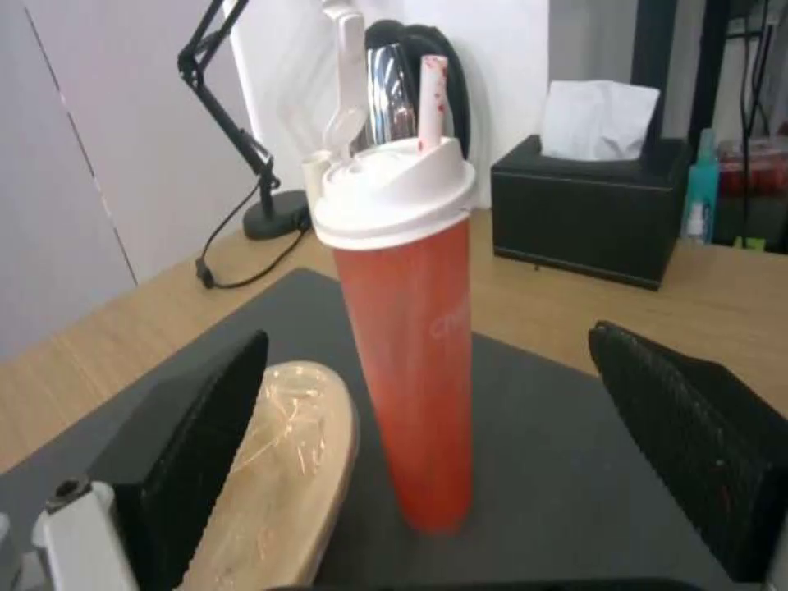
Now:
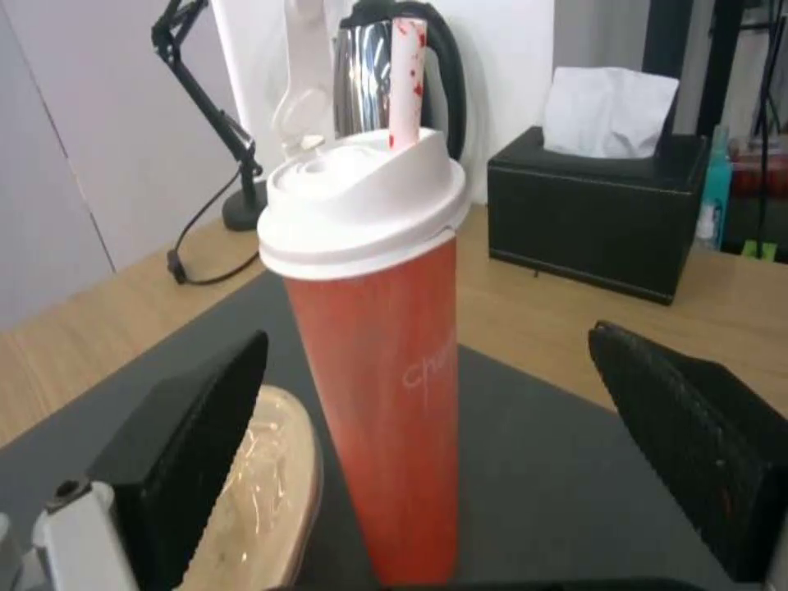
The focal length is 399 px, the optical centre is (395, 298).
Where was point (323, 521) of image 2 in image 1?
[355, 478]
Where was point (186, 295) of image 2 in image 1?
[215, 298]
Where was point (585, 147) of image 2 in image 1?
[579, 152]
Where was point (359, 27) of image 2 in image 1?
[371, 50]
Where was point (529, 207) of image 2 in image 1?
[529, 207]
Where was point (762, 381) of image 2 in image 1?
[737, 351]
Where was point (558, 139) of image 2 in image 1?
[554, 146]
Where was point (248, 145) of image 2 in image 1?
[266, 160]
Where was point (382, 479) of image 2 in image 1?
[411, 419]
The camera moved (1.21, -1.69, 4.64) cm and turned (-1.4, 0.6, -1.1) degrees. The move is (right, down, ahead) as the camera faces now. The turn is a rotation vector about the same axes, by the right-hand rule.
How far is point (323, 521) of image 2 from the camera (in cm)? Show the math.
Same point in image 1: (355, 478)
Lens distortion: small, but non-square pixels can throw off triangulation
Estimated depth ≈ 28.2 cm
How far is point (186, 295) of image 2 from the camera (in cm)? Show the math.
Same point in image 1: (215, 298)
Lens distortion: small
Without the rotation = (215, 298) rotated by (1.4, -0.6, 1.1) degrees = (210, 285)
Disparity in x = 210 - 186 = 24 px
Pixels from centre = 210 - 395 = -185 px
Depth = (focal length × move right - pixels from centre × move ahead) / disparity = (399 × 1.21 - (-185) × 4.64) / 24 = (482.79 - (-858.4)) / 24 = 1341.19 / 24 = 55.9 cm
